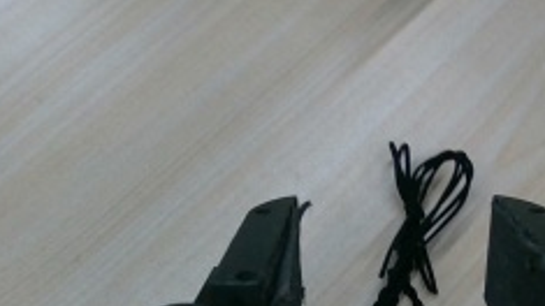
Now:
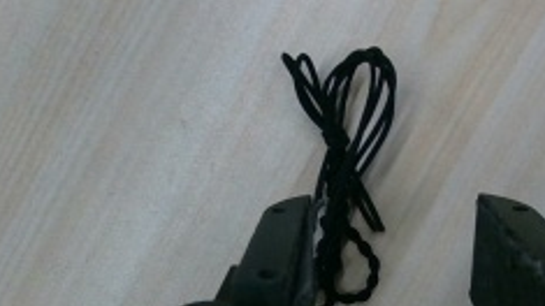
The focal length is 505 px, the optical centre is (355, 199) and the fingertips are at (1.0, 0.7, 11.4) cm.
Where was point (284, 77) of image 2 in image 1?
[382, 161]
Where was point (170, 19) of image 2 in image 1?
[309, 104]
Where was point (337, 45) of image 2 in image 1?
[428, 148]
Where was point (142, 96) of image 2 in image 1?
[273, 150]
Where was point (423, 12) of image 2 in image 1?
[496, 142]
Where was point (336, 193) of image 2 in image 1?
[405, 254]
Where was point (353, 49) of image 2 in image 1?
[444, 149]
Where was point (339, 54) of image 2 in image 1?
[430, 153]
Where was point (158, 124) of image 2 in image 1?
[279, 171]
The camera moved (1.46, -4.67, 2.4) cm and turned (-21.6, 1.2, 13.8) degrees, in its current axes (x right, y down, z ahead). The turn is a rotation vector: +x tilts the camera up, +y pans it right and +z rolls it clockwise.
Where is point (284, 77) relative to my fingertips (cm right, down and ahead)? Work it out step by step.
Same point in image 1: (382, 161)
Lens distortion: small
Without the rotation = (382, 161) rotated by (21.6, -1.2, -13.8) degrees = (338, -49)
Shift in y = -49 - 77 = -126 px
Pixels from centre = -49 - 199 = -248 px
Depth = (focal length * move down - pixels from centre * move ahead) / shift = (505 * (-4.67) - (-248) * 2.4) / (-126) = (-2358.35 - (-595.2)) / (-126) = -1763.15 / (-126) = 14.0 cm
Right of the camera = (x - centre x) * depth / focal length = (284 - 355) * 14.0 / 505 = -2.0 cm
Down from the camera = (y - centre y) * depth / focal length = (77 - 199) * 14.0 / 505 = -3.4 cm
Offset = (right, down, depth) - fingertips = (-2.0, -3.4, 14.0) - (1.0, 0.7, 11.4) = (-3.0, -4.1, 2.6) cm
Would the fingertips close on that exact spot? no
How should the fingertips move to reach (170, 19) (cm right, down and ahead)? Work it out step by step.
Same point in image 1: (309, 104)
Lens distortion: small
Without the rotation = (309, 104) rotated by (21.6, -1.2, -13.8) degrees = (240, -99)
Shift in y = -99 - 19 = -118 px
Pixels from centre = -99 - 199 = -298 px
Depth = (focal length * move down - pixels from centre * move ahead) / shift = (505 * (-4.67) - (-298) * 2.4) / (-118) = (-2358.35 - (-715.2)) / (-118) = -1643.15 / (-118) = 13.9 cm
Right of the camera = (x - centre x) * depth / focal length = (170 - 355) * 13.9 / 505 = -5.1 cm
Down from the camera = (y - centre y) * depth / focal length = (19 - 199) * 13.9 / 505 = -5.0 cm
Offset = (right, down, depth) - fingertips = (-5.1, -5.0, 13.9) - (1.0, 0.7, 11.4) = (-6.1, -5.7, 2.5) cm
Would the fingertips close on that exact spot? no
